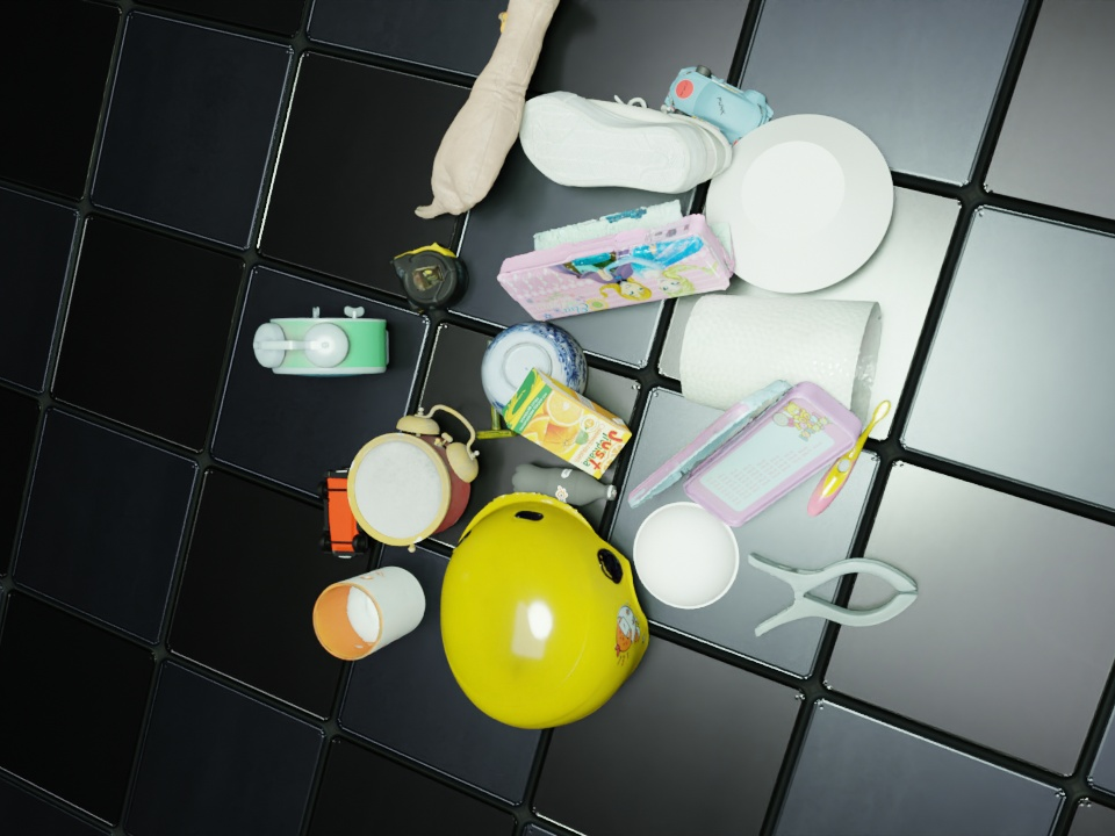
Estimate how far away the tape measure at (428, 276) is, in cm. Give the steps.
Endpoints: (419, 247), (447, 306)
Actual size: about 7.0 cm
Apparent size = sqrt((447 - 419)^2 + (306 - 247)^2) = 65 px
Focal length: about 1070 px
Depth = focal length * actual size / apparent size = 1070 * 7.0 / 65 = 115.2 cm
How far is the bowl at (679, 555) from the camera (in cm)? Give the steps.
Endpoints: (686, 501), (686, 609)
Actual size: about 10.9 cm
Apparent size = 609 - 501 = 108 px
Depth = focal length * actual size / apparent size = 1070 * 10.9 / 108 = 108.0 cm
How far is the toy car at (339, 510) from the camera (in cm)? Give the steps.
Endpoints: (327, 473), (348, 558)
Actual size: about 9.8 cm
Apparent size = sqrt((348 - 327)^2 + (558 - 473)^2) = 88 px
Depth = focal length * actual size / apparent size = 1070 * 9.8 / 88 = 119.2 cm
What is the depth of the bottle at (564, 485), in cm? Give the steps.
Endpoints: (514, 472), (616, 497)
Actual size: about 11.0 cm
Apparent size = sqrt((616 - 514)^2 + (497 - 472)^2) = 105 px
Depth = focal length * actual size / apparent size = 1070 * 11.0 / 105 = 112.1 cm
